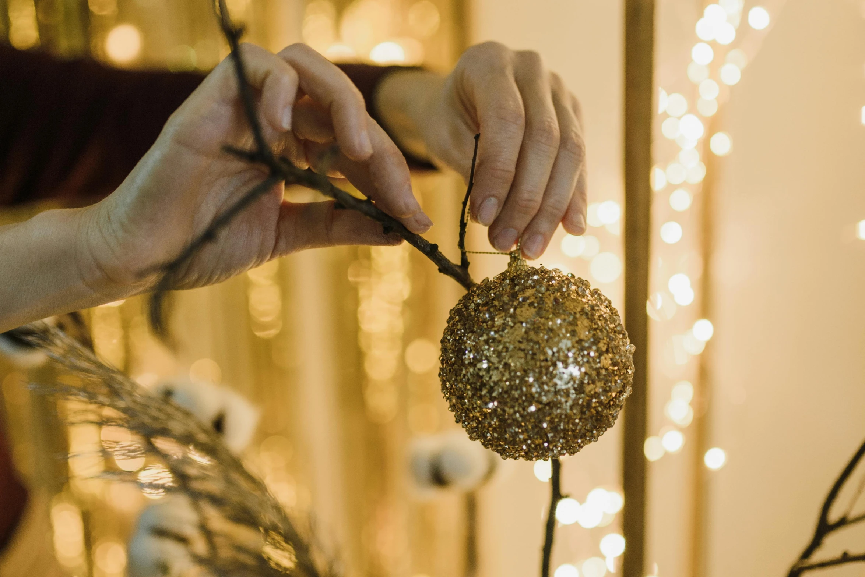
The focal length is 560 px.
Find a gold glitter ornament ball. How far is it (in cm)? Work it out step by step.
Position in the image: (535, 363)
Endpoints: (489, 280), (580, 448)
Size in the image = sqrt((580 - 489)**2 + (448 - 280)**2) = 191 px
True size ~ 8.0 cm
Distance = focal length * true size / size in the image = 560 * 8.0 / 191 = 23.5 cm
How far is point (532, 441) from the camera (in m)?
0.23
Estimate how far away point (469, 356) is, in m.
0.24
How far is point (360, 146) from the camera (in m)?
0.26
